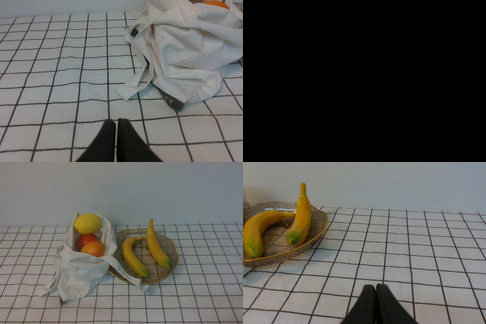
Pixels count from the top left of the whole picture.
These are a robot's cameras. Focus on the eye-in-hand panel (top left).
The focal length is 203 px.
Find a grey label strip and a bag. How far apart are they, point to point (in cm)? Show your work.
Grey label strip: at (169, 102), depth ≈ 29.8 cm
Bag: at (192, 56), depth ≈ 30.9 cm
Gap in the image plane ≈ 7.9 cm
Depth gap = 30.9 − 29.8 = 1.1 cm
Total distance = √(gap in the image plane² + depth gap²) = √(7.9² + 1.1²) = 8.0 cm
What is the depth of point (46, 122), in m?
0.285
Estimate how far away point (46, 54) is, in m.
0.408
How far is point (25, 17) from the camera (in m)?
0.536
